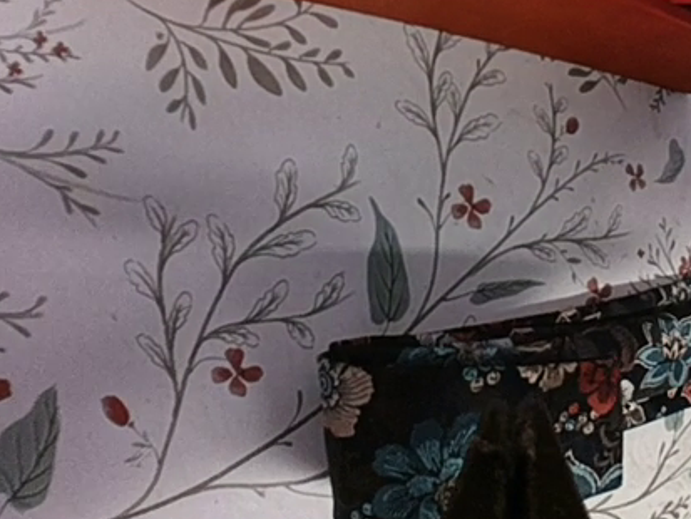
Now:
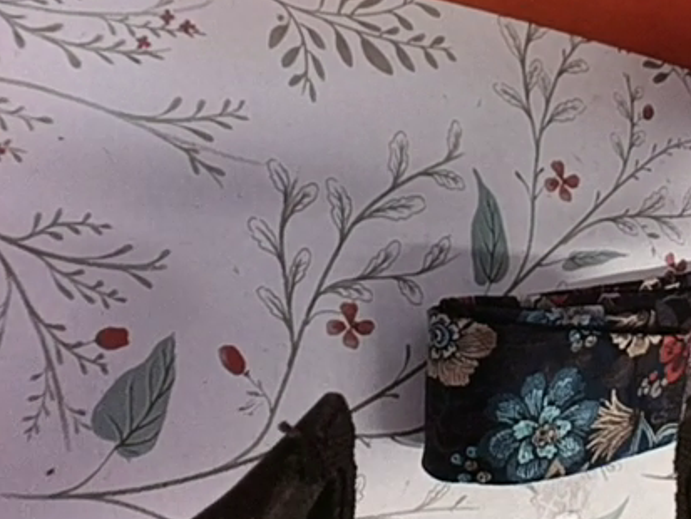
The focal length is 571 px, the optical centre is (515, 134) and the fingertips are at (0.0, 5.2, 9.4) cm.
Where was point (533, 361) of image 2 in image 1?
[422, 406]
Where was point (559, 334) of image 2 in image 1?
[452, 372]
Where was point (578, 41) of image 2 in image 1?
[495, 49]
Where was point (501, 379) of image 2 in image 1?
[384, 428]
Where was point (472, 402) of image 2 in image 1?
[361, 455]
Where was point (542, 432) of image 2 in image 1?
[447, 489]
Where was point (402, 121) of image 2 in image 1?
[291, 147]
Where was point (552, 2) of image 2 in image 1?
[463, 10]
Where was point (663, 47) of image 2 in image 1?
[591, 55]
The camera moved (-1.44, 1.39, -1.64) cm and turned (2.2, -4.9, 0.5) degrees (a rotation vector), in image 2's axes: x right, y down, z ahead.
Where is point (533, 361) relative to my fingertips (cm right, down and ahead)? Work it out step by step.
Same point in image 1: (422, 406)
Lens distortion: too large to triangulate
Estimated depth ≈ 12.9 cm
Right of the camera ≈ 0.4 cm
Down from the camera ≈ 5.4 cm
From the fingertips = (right, down, depth) − fingertips = (0.4, 5.4, 12.9) − (0.0, 5.2, 9.4) = (0.4, 0.2, 3.5) cm
Between the fingers? no
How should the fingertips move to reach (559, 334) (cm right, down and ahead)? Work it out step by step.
Same point in image 1: (452, 372)
Lens distortion: too large to triangulate
Estimated depth ≈ 13.4 cm
Right of the camera ≈ 1.1 cm
Down from the camera ≈ 4.9 cm
From the fingertips = (right, down, depth) − fingertips = (1.1, 4.9, 13.4) − (0.0, 5.2, 9.4) = (1.1, -0.3, 4.0) cm
Between the fingers? no
